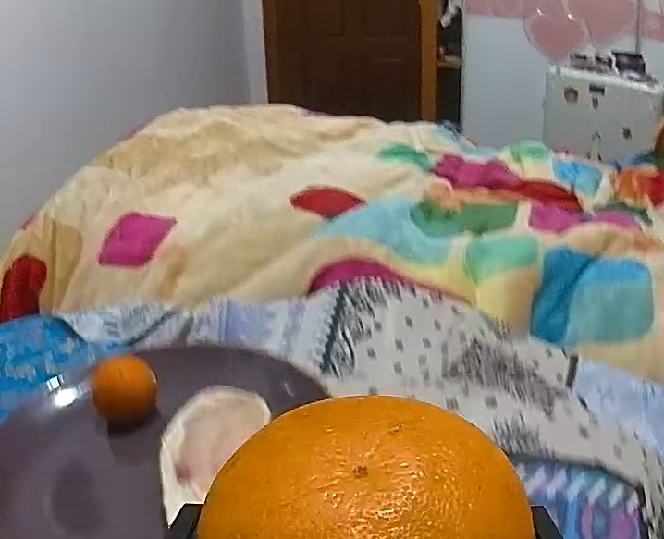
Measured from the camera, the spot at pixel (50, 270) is 713 mm away.
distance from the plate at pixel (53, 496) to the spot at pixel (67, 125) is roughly 1711 mm
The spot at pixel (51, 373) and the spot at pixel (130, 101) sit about 1856 mm from each other.
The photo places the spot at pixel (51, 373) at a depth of 355 mm.
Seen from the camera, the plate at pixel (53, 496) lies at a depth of 241 mm.
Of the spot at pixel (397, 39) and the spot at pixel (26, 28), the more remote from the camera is the spot at pixel (397, 39).
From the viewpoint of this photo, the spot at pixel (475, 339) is 400 mm away.
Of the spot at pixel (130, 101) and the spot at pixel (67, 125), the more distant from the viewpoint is the spot at pixel (130, 101).
